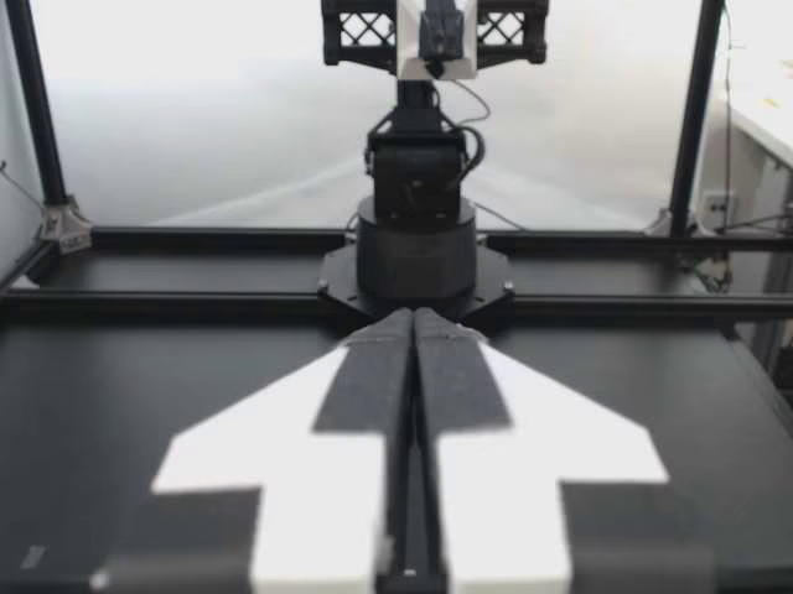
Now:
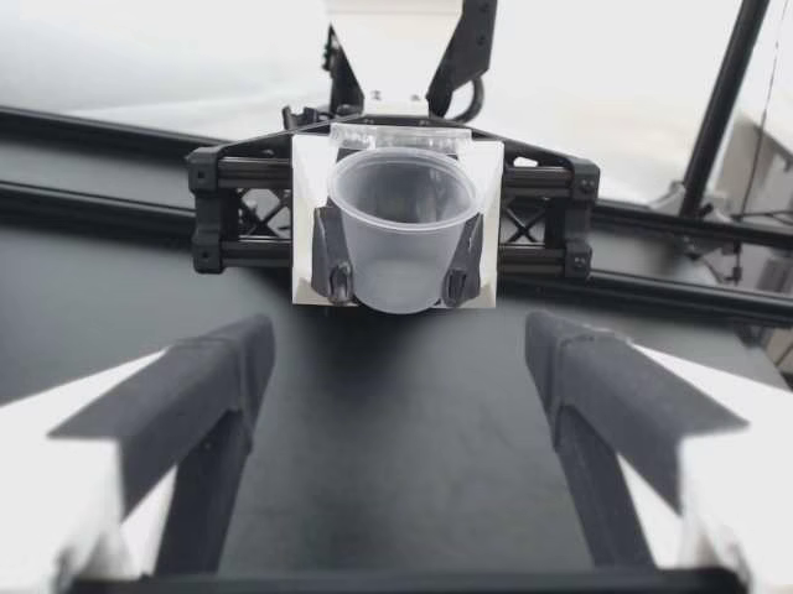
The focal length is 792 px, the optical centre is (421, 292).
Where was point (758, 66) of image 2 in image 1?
[715, 107]
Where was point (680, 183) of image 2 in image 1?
[667, 209]
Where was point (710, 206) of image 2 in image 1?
[695, 224]
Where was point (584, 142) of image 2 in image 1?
[583, 186]
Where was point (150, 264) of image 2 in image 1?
[258, 343]
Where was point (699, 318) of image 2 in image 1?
[690, 324]
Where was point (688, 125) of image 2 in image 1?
[667, 160]
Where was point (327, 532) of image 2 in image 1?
[426, 520]
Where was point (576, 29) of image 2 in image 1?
[562, 97]
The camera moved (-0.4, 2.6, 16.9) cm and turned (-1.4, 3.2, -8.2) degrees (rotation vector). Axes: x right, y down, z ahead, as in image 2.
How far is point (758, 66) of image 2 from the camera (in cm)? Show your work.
Match in image 1: (715, 107)
Lens distortion: small
With the camera's turn undone = (715, 107) rotated by (1.4, -3.2, 8.2) degrees = (691, 131)
Shift in x = 691 - 758 = -67 px
Pixels from centre = 691 - 421 = 270 px
Depth = (focal length × move right - pixels from centre × move ahead) / shift = (792 × (-0.4) - 270 × 16.9) / (-67) = (-316.8 - 4563) / (-67) = -4879.8 / (-67) = 72.8 cm
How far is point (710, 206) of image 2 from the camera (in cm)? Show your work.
Match in image 1: (695, 224)
Lens distortion: small
With the camera's turn undone = (695, 224) rotated by (1.4, -3.2, 8.2) degrees = (655, 242)
Shift in x = 655 - 710 = -55 px
Pixels from centre = 655 - 421 = 234 px
Depth = (focal length × move right - pixels from centre × move ahead) / shift = (792 × (-0.4) - 234 × 16.9) / (-55) = (-316.8 - 3954.6) / (-55) = -4271.4 / (-55) = 77.7 cm
